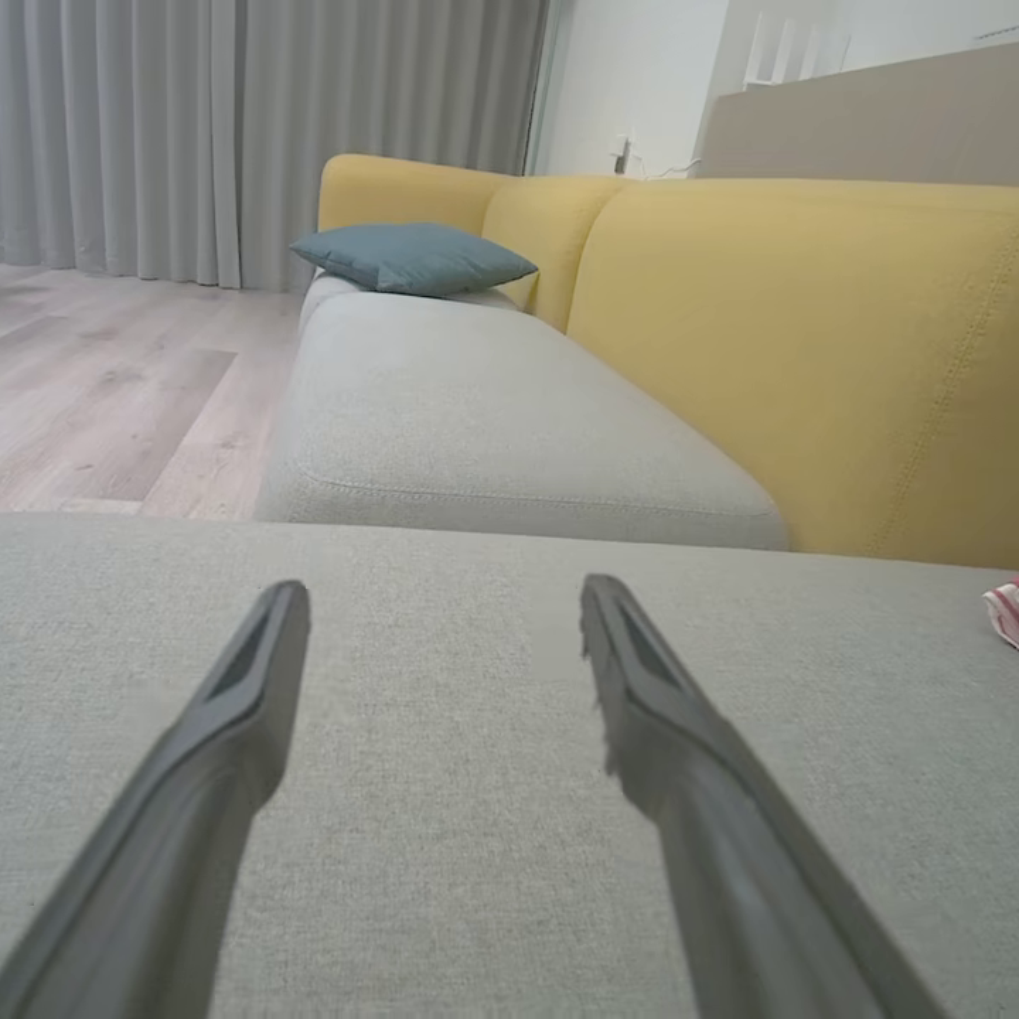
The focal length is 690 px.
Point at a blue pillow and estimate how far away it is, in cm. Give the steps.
Location: (425, 259)
Opposite edges: (306, 259), (525, 259)
Span in pixels = 525 - 306 = 219 px
Physical span ≈ 57.2 cm
Distance = focal length * physical span / span in pixels = 690 * 57.2 / 219 = 180.2 cm
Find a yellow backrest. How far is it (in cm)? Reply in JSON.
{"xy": [923, 341], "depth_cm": 63.9}
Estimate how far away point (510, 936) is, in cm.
22.4
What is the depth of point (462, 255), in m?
1.73
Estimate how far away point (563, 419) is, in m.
0.80
